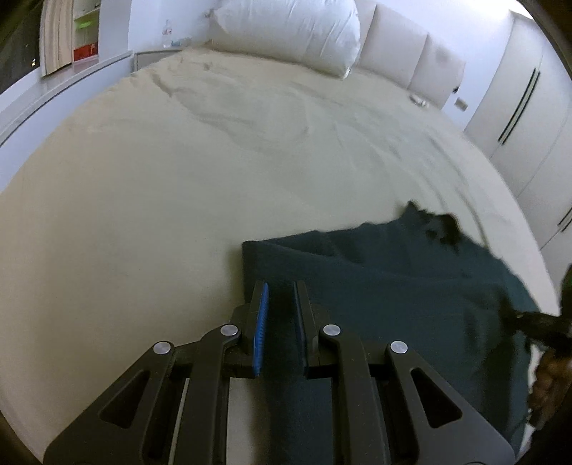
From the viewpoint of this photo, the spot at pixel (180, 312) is 13.4 centimeters away.
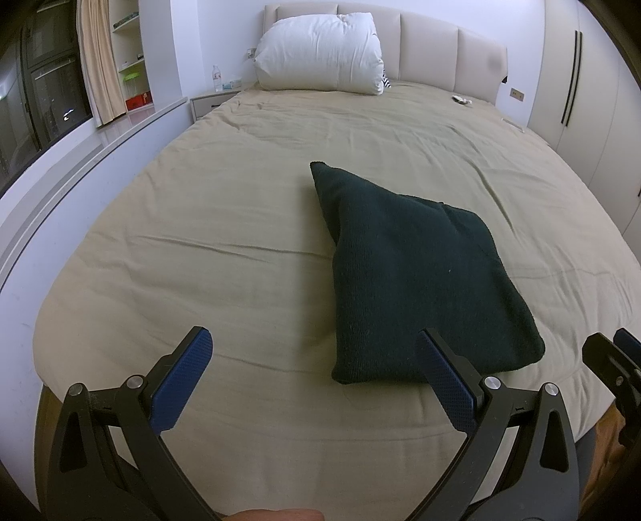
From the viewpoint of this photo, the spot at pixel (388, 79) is 122.1 centimeters away.
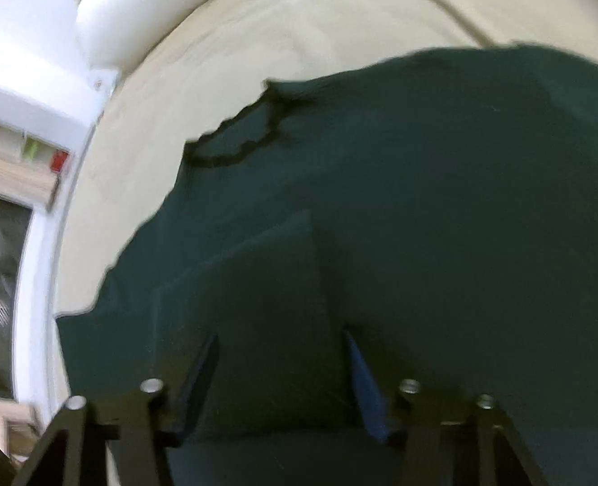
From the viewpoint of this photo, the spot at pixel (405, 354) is 8.9 centimeters away.
